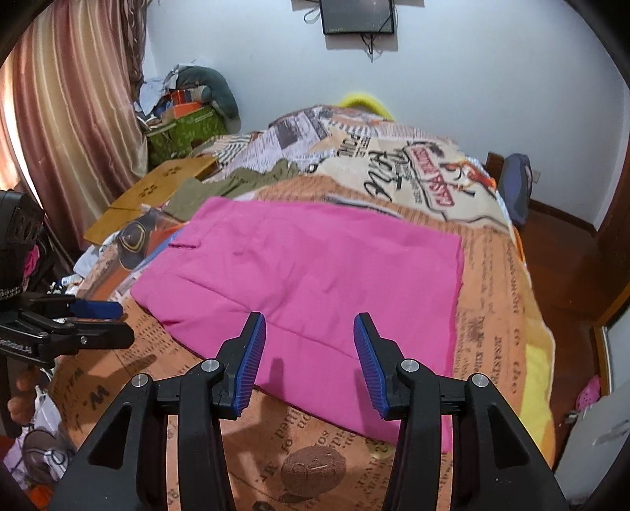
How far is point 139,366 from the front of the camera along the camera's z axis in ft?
0.459

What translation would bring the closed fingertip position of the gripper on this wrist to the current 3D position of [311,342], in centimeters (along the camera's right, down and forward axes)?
(0.2, 2.5, 4.6)

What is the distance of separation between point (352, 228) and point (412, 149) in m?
0.386

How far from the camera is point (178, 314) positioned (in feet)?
0.576

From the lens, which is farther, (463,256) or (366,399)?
(463,256)

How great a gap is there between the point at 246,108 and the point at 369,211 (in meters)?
1.621

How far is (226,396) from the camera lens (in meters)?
0.065

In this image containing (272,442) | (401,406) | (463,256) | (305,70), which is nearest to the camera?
(401,406)

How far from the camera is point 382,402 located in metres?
0.065

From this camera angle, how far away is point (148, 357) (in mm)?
149

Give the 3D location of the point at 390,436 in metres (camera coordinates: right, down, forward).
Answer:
(0.055, 0.116, 0.123)

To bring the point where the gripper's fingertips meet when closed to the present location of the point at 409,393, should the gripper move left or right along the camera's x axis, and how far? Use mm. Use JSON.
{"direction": "right", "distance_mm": 32}

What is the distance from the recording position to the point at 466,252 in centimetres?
27.9

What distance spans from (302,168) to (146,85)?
6.243ft

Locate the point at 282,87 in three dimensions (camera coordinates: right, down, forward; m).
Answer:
(-0.166, -1.121, 1.277)

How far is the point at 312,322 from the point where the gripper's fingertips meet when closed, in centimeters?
6.0

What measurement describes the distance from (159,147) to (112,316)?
5.567ft

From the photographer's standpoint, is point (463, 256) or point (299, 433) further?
point (463, 256)

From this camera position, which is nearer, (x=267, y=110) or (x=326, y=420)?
(x=326, y=420)

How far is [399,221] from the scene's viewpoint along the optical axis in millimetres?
304

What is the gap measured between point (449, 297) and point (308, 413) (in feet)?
0.608

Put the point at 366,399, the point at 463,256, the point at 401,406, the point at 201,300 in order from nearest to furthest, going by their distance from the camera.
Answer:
the point at 401,406 < the point at 366,399 < the point at 201,300 < the point at 463,256

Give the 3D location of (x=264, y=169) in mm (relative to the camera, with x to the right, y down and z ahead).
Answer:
(-116, -242, 605)

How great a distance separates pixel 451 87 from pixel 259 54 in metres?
1.188

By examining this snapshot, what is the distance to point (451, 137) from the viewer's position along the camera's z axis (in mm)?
1141

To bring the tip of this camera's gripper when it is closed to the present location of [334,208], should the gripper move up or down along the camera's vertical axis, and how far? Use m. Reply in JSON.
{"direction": "up", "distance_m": 0.104}

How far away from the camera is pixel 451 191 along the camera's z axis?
1.254 feet
